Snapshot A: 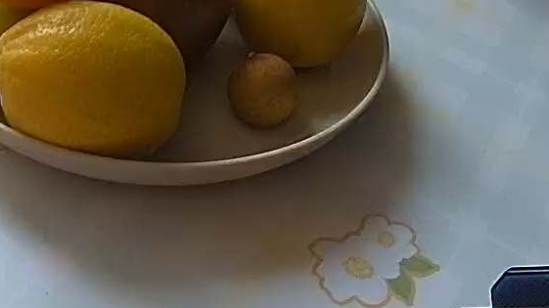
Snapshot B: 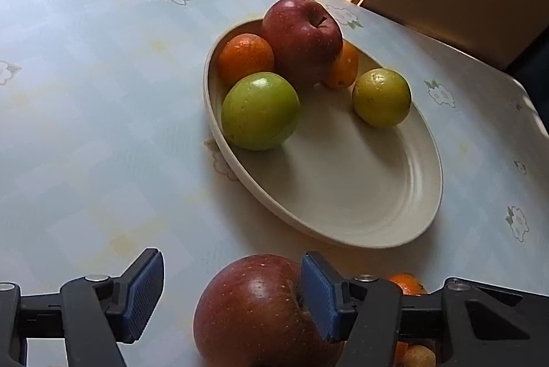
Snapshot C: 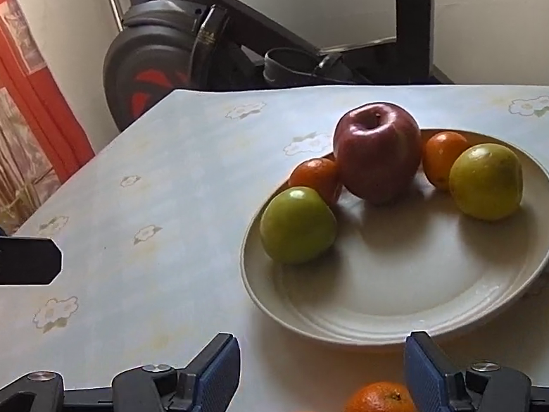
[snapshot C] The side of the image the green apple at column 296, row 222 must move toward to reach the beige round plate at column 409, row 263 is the right.
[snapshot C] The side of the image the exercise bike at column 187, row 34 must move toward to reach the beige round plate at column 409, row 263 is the right.
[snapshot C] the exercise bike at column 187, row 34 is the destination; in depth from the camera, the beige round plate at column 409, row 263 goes farther
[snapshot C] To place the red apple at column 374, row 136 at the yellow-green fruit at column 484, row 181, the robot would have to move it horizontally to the right in the image.
